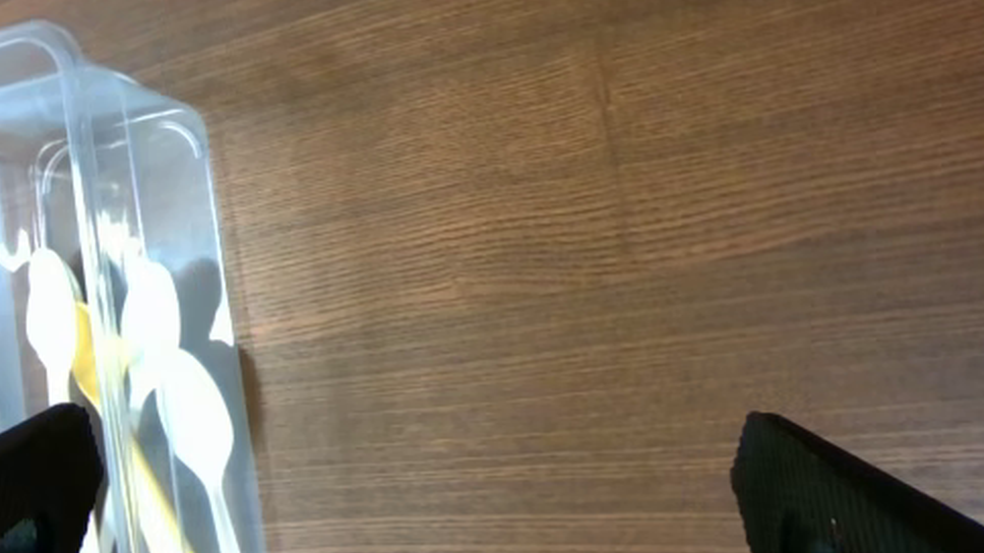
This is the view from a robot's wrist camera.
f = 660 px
With y measured upward from the image's bottom edge, which of the white spoon at x=192, y=405 or the yellow spoon at x=161, y=527 comes first when sorting by y ascending? Answer: the yellow spoon
Are both of these false from the camera's view: 'the white spoon at x=192, y=405 is right of the gripper' and 'the gripper is left of the white spoon at x=192, y=405'? Answer: yes
